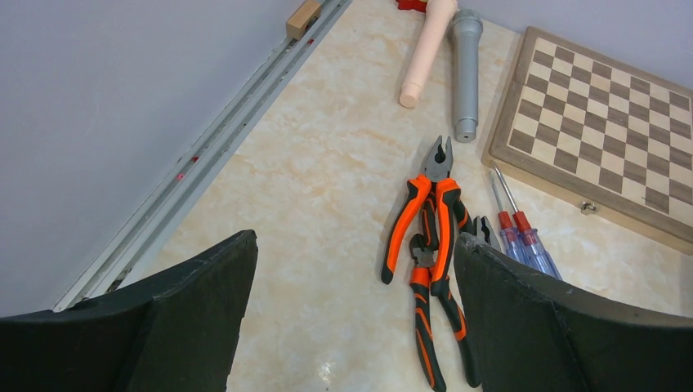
The orange pliers near x=434, y=183 lies roughly 278 mm from the fingertips.
